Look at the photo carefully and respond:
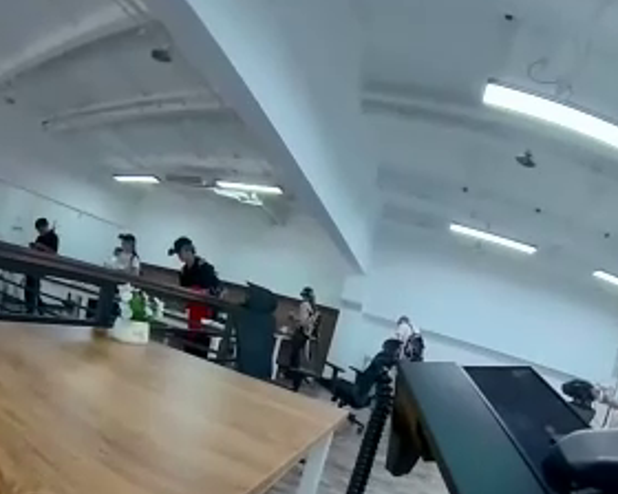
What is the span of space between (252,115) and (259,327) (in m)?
1.281

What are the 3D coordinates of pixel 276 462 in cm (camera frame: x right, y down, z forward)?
(-5.4, 30.5, 41.1)

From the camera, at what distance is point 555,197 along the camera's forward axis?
3539 millimetres

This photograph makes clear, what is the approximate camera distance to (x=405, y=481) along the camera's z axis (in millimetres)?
2005

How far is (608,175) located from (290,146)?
3123 mm

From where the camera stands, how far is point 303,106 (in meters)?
2.450

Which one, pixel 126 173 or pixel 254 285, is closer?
pixel 254 285

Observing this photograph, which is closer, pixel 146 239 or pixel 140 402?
pixel 140 402

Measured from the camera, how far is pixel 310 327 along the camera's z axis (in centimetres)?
452.2

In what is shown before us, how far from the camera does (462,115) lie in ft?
10.254

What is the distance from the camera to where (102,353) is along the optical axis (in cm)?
74.2

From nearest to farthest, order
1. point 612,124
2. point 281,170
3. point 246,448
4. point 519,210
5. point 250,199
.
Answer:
point 246,448 → point 612,124 → point 281,170 → point 519,210 → point 250,199

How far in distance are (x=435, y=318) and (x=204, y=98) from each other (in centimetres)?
415.0

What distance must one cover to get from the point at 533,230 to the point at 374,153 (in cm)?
245.7

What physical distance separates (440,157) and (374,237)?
5.424ft

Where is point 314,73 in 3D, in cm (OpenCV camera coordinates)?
(2.2, -126.9, 250.0)

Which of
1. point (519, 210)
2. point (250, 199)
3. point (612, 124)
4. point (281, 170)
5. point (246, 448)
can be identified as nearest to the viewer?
point (246, 448)

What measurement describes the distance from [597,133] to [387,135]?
7.554 feet

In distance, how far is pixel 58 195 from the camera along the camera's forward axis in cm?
510.3

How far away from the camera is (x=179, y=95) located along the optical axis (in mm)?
4123

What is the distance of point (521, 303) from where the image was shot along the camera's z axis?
4.351 meters

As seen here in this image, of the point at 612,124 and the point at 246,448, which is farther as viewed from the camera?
the point at 612,124

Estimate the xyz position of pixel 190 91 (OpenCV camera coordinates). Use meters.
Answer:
(-1.364, -1.872, 4.006)
